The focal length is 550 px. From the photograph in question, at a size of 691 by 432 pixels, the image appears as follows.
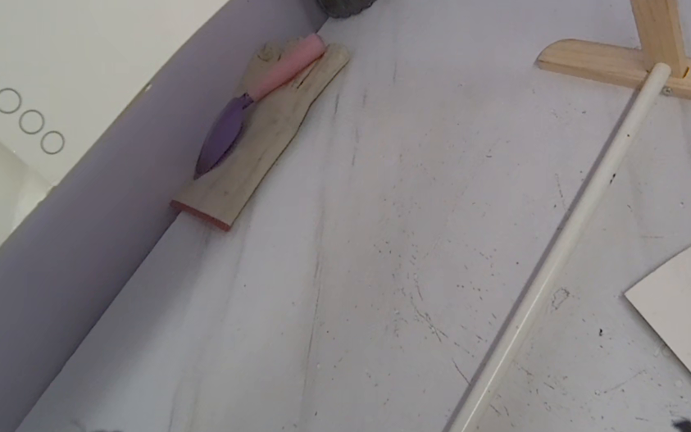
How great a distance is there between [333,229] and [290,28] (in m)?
0.324

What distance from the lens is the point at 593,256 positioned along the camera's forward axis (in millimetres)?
376

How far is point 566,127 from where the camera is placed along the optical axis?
17.35 inches

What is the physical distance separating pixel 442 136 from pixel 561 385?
238mm

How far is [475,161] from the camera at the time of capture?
0.471m

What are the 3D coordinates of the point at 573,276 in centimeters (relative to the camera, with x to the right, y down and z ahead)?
(16.1, 3.8, 37.7)

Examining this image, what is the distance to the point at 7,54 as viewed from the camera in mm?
155

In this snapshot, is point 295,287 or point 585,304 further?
point 295,287

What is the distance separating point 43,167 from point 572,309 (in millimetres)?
319

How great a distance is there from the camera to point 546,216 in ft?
1.345

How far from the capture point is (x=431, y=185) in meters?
0.482

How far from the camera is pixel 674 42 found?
0.372 meters

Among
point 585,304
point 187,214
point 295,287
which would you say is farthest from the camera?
point 187,214

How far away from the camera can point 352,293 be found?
467 millimetres

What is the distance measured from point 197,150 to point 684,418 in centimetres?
55.1

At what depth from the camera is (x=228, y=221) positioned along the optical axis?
577 mm

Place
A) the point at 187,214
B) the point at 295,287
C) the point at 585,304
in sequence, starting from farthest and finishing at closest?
the point at 187,214
the point at 295,287
the point at 585,304

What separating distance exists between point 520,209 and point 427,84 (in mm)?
185

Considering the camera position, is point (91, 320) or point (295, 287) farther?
point (91, 320)

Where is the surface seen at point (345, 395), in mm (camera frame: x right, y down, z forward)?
(4, 120, 424)

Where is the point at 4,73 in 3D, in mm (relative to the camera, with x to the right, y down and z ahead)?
(-89, -37, 155)

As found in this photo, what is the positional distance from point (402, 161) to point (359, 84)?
0.445ft
